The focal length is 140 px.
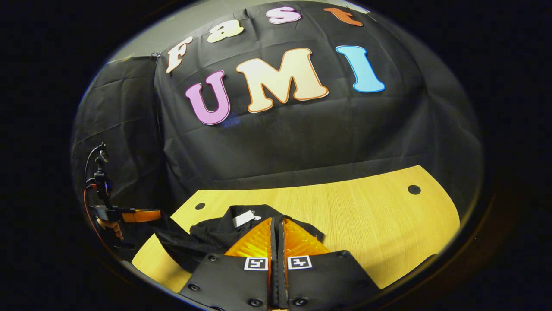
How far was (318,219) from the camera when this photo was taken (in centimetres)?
36.3

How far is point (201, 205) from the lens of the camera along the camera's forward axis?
568 millimetres

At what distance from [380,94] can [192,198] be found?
3.580 feet

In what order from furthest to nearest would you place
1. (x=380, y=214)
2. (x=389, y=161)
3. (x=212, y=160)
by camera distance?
(x=212, y=160)
(x=389, y=161)
(x=380, y=214)

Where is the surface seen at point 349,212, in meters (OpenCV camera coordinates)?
(0.217, 0.139, 0.344)

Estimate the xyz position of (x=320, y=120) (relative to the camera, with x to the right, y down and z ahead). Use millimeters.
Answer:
(202, -238, 562)

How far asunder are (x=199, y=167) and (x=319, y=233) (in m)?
0.83

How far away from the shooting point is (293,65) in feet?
1.50

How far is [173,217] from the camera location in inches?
19.98

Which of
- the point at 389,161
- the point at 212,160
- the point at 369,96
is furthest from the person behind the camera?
the point at 212,160

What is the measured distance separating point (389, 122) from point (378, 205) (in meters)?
0.46

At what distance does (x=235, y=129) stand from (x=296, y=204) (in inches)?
19.46

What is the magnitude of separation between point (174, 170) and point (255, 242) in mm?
1049

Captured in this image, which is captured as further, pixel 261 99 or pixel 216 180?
pixel 216 180

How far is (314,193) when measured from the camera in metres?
0.48

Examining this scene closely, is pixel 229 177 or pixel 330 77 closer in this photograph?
pixel 330 77

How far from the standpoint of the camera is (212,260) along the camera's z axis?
6.3 centimetres

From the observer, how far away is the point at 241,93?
57.0 centimetres

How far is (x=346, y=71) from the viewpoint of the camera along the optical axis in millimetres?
410

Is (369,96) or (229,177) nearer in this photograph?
(369,96)

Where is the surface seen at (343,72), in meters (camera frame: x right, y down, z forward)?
(0.298, -0.467, 0.415)

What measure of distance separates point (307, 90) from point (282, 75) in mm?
132

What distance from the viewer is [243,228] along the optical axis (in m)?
0.38
